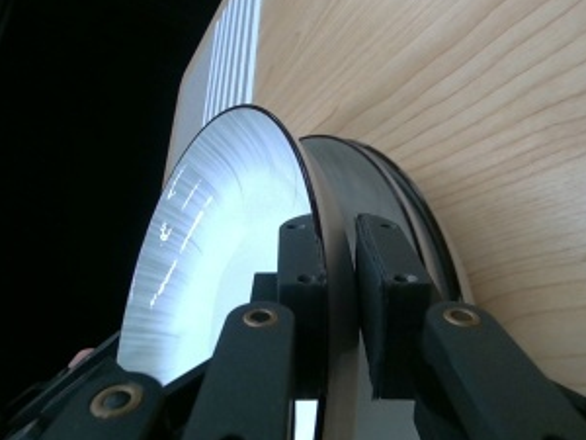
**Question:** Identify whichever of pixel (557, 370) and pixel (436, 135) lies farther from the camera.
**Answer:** pixel (436, 135)

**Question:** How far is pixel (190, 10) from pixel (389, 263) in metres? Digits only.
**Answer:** 1.477

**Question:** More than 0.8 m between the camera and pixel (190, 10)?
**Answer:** yep

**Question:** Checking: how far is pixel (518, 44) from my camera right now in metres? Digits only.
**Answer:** 0.138

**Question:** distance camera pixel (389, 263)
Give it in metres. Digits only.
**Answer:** 0.082

